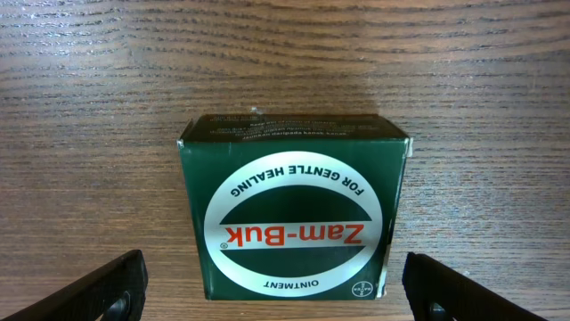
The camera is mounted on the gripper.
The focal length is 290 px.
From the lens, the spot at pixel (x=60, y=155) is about 110 mm away.
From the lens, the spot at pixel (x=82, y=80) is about 99 mm away.
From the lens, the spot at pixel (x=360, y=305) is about 141 mm away.
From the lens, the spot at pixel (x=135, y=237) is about 125 mm away.
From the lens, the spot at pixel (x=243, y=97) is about 101 mm away.
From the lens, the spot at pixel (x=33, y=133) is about 106 mm away.
